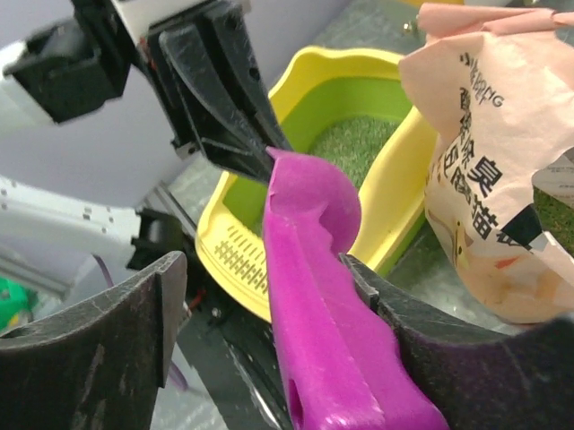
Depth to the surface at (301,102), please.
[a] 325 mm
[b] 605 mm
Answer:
b
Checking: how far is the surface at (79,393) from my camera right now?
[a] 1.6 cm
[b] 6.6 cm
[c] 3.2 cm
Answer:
b
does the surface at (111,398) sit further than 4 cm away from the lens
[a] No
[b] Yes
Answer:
b
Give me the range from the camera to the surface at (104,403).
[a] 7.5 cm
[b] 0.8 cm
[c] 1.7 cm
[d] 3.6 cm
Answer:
a
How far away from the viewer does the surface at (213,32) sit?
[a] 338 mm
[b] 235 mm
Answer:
b
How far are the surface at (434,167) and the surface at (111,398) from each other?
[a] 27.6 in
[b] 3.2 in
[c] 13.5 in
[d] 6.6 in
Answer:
c
